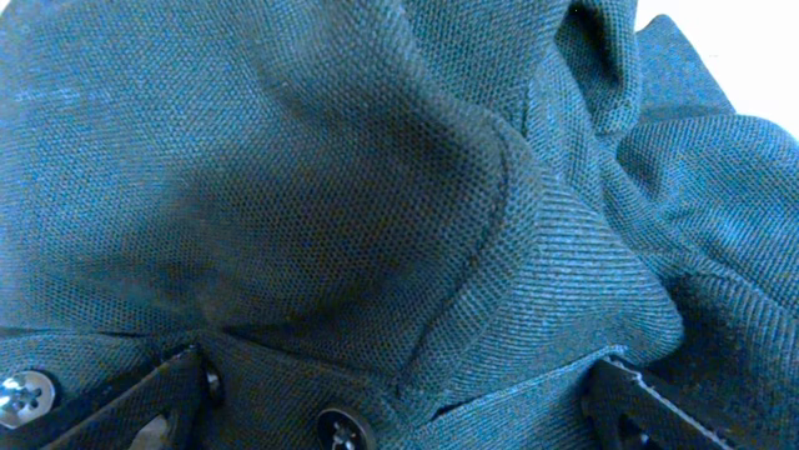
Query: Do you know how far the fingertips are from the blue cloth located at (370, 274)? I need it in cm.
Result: around 3.7 centimetres
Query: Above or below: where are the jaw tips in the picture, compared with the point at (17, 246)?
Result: below
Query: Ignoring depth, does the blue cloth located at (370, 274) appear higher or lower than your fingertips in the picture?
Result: higher
